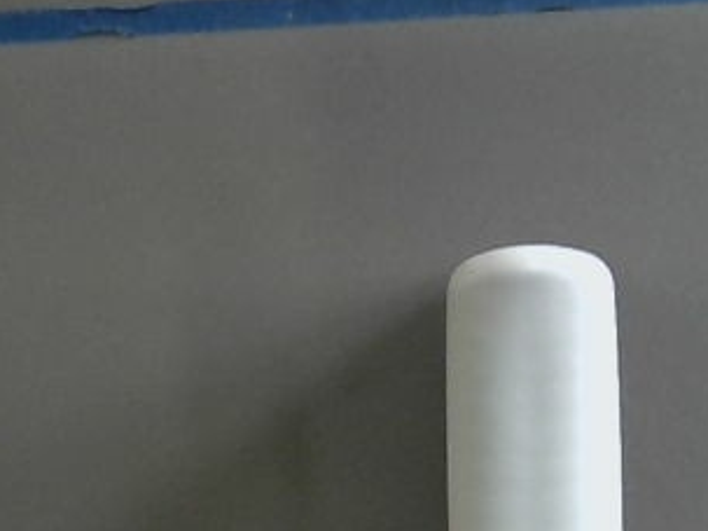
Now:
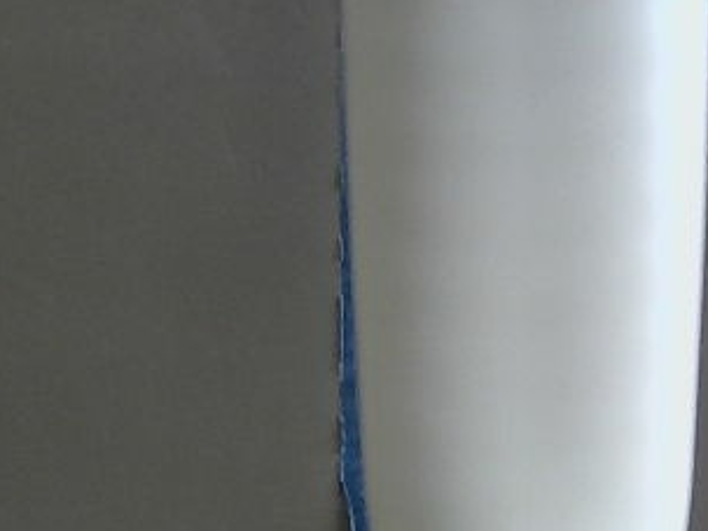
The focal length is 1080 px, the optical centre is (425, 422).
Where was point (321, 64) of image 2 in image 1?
out of view
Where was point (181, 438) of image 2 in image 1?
out of view
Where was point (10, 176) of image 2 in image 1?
out of view
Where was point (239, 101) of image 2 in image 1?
out of view
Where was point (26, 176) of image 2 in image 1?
out of view
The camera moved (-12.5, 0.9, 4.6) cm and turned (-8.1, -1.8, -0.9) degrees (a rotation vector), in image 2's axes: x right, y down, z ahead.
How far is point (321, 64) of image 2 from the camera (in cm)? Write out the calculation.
Match in image 1: out of view, so can't triangulate
Depth by eye ~ 28.2 cm
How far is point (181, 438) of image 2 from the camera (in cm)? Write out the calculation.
Match in image 1: out of view, so can't triangulate
Depth by eye ~ 30.3 cm
